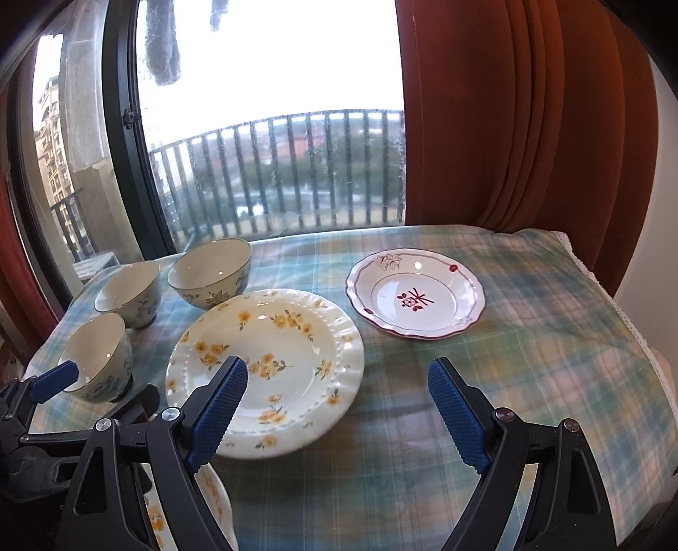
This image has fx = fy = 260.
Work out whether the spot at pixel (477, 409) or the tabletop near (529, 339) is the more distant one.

The tabletop near (529, 339).

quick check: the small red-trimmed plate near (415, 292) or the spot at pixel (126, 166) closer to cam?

The small red-trimmed plate near (415, 292).

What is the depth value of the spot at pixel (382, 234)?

About 45.8cm.

